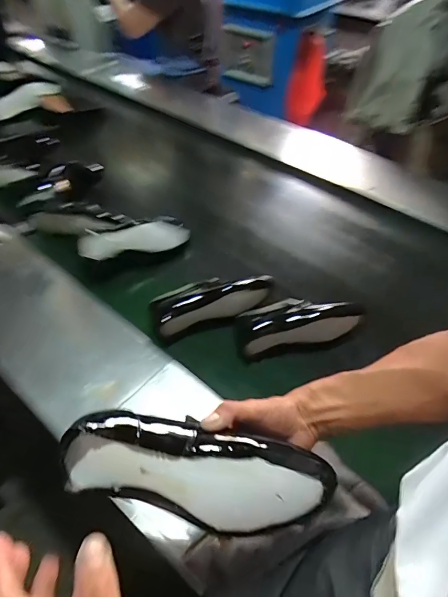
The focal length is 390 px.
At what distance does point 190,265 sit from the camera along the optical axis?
93.5cm

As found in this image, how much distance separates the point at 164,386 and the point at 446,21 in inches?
60.84

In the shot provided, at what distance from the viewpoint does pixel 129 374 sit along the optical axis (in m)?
0.725

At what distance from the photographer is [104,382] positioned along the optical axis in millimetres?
714

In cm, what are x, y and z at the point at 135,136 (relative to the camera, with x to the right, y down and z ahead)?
(-33.8, -61.8, 147.3)

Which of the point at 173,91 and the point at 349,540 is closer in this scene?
the point at 349,540

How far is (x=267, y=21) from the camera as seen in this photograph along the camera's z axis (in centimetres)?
211.7

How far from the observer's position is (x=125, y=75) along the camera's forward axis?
1.898 m

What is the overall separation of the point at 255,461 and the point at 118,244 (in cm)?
64.2

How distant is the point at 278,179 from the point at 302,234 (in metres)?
0.254

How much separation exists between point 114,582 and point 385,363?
0.328 m

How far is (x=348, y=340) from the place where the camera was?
815 mm

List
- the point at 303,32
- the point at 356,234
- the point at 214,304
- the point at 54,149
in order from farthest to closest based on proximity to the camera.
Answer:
the point at 303,32 > the point at 54,149 > the point at 356,234 > the point at 214,304

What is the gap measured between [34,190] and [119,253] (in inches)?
19.11

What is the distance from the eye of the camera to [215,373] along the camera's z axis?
82.3 centimetres

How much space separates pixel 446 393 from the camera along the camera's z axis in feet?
1.306

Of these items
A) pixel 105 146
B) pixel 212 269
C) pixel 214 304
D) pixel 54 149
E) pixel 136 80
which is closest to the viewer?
pixel 214 304

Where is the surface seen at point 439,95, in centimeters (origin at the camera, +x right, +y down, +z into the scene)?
(69.7, -65.6, 125.2)

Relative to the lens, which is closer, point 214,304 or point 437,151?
point 214,304

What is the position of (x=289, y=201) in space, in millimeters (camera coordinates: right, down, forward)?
(194, -288, 1148)

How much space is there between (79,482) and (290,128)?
4.371 feet

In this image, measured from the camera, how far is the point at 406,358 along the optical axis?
42.2cm

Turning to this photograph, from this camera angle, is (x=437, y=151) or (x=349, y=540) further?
(x=437, y=151)
